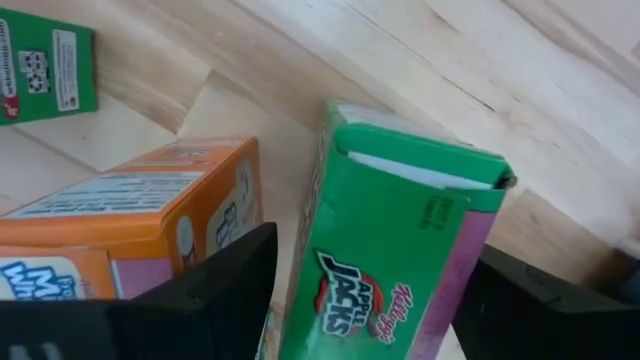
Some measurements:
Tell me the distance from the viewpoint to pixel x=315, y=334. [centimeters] 7.9cm.
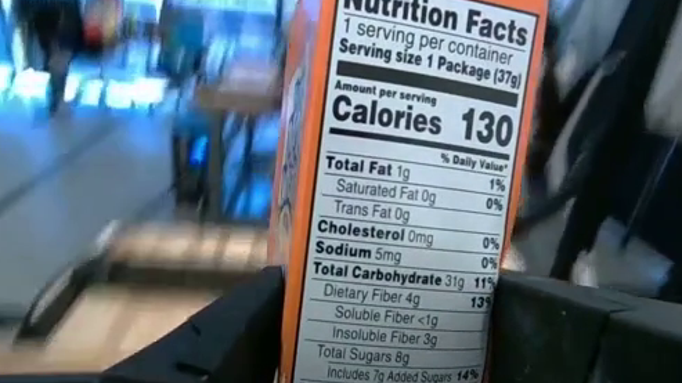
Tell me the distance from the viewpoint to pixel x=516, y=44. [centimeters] 8.5cm.
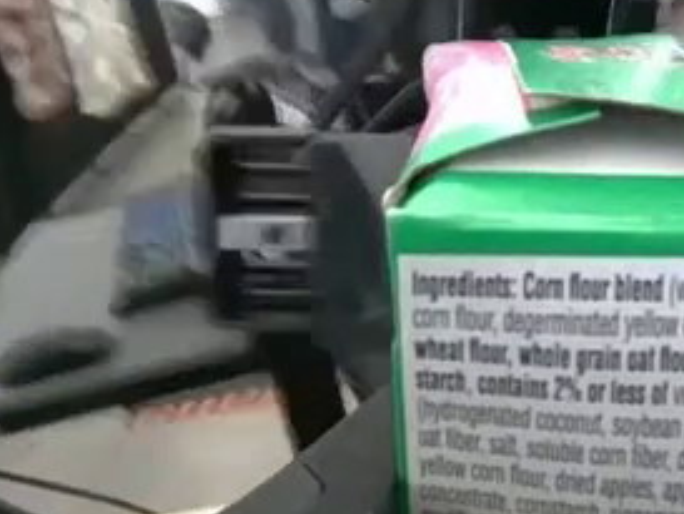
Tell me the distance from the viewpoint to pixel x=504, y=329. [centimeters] 6.3cm.
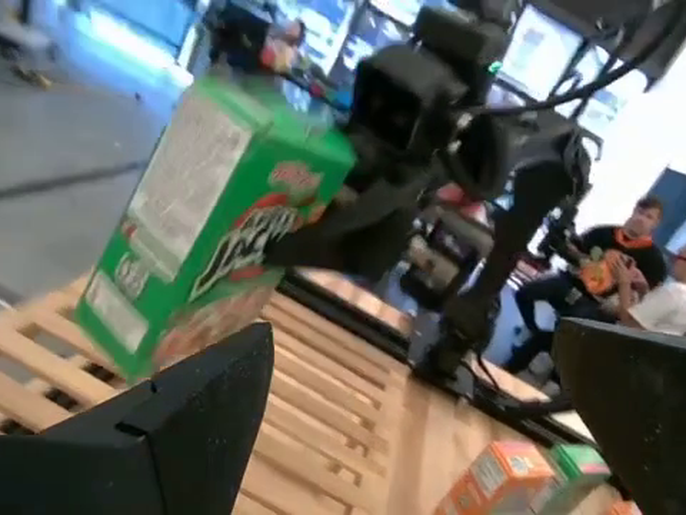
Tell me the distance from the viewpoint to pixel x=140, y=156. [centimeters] 303.3cm.
